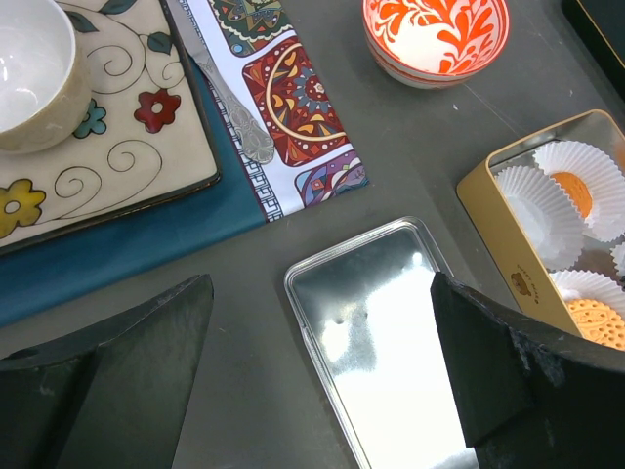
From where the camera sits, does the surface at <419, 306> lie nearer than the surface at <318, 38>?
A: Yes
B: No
A: Yes
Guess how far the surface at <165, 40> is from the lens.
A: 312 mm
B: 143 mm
A: 312 mm
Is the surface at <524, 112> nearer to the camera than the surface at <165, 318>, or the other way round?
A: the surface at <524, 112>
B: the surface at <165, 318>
B: the surface at <165, 318>
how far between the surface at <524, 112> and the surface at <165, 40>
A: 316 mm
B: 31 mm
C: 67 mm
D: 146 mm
A: 316 mm
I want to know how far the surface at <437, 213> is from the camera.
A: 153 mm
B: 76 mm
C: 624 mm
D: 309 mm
D: 309 mm
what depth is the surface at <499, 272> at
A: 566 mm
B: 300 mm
B: 300 mm
